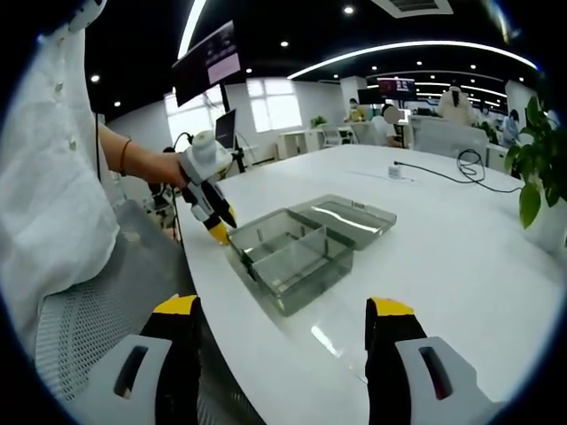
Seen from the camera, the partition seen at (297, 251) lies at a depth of 237 mm.
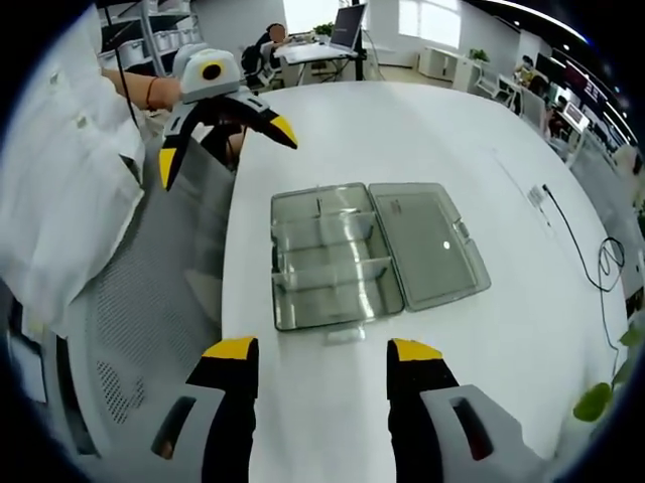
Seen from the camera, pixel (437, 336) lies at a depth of 196 mm.
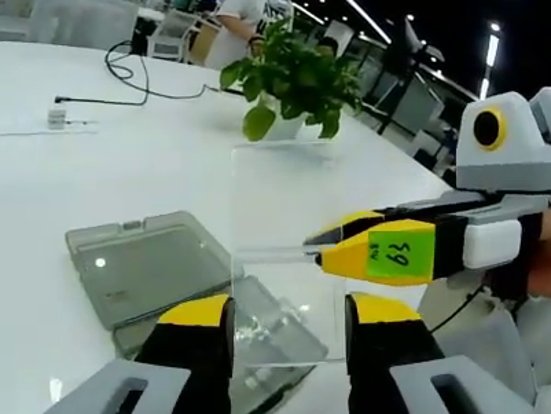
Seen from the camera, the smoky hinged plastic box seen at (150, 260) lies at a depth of 279 mm.
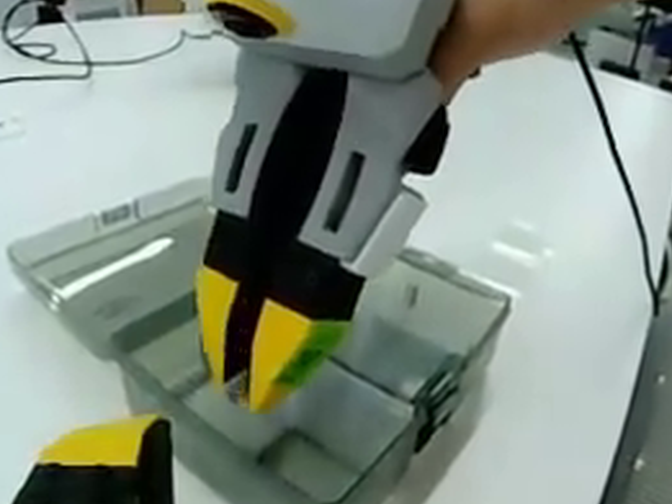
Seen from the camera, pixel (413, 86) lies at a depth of 161 mm.
